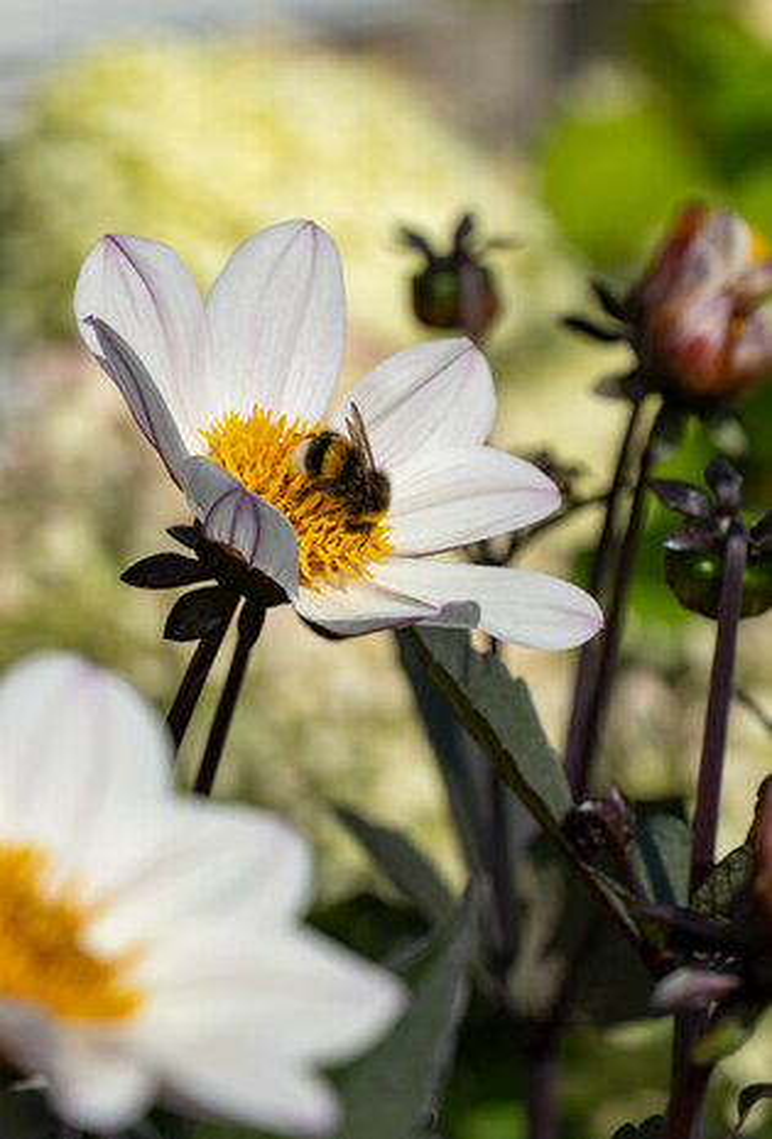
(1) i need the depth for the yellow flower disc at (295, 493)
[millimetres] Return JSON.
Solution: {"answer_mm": 395}
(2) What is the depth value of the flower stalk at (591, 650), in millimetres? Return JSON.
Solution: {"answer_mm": 462}
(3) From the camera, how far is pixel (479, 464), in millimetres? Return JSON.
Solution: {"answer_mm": 385}
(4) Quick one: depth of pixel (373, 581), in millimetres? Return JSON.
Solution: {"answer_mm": 389}
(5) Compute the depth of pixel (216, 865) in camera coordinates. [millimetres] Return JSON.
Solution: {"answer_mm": 297}
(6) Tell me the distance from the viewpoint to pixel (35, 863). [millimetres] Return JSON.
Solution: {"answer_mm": 303}
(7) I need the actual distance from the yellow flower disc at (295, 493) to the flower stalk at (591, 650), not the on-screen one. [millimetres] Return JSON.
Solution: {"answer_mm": 88}
